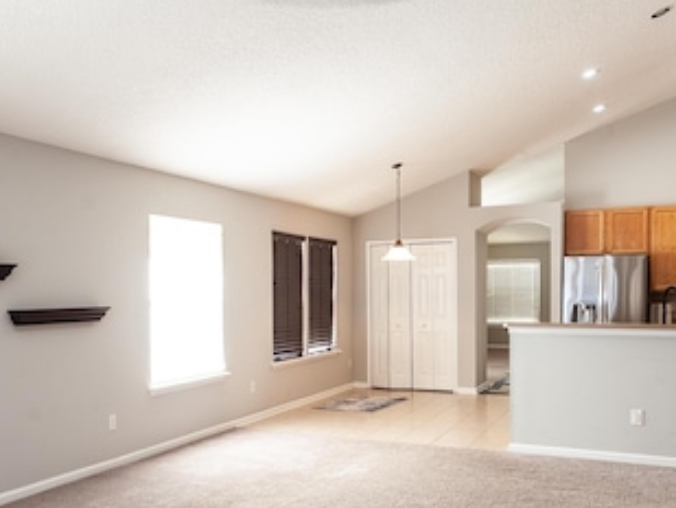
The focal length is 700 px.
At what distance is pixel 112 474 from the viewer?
4.83 metres

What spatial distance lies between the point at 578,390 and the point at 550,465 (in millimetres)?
659

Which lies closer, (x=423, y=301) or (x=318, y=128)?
(x=318, y=128)

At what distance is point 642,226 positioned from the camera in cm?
833

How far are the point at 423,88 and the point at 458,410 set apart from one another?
376 cm

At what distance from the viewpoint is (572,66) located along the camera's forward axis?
5945 mm

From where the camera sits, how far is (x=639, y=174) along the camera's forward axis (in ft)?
28.1

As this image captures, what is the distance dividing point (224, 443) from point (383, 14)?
368cm

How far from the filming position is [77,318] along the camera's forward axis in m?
4.67

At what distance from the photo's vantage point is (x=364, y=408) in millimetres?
7713

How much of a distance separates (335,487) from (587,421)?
7.10ft

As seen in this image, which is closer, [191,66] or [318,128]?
[191,66]

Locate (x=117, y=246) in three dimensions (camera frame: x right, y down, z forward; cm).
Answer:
(-170, -5, 521)

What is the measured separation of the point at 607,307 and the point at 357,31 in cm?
516

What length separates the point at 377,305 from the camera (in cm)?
939

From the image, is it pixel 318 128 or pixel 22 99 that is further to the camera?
pixel 318 128

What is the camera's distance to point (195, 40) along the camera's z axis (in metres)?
3.87

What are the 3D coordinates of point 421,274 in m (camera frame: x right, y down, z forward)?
(1.05, 0.29, 9.17)

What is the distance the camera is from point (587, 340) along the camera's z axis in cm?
554

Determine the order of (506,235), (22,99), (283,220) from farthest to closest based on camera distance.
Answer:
(506,235), (283,220), (22,99)

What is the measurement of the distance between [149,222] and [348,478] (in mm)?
2593

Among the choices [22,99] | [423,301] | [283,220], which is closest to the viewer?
[22,99]

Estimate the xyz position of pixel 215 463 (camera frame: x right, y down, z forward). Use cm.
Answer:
(-95, 162, 518)
